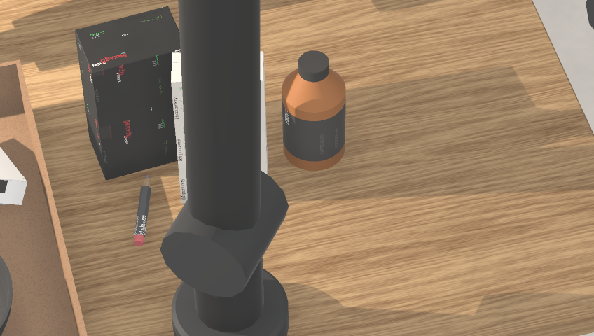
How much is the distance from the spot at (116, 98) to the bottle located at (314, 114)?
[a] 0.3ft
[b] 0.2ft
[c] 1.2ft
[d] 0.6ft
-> d
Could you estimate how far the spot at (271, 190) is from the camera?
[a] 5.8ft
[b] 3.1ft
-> a
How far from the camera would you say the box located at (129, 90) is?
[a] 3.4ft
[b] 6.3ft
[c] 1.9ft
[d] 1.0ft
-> b
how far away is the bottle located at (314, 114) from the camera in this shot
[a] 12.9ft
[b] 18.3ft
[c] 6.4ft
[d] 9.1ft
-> c
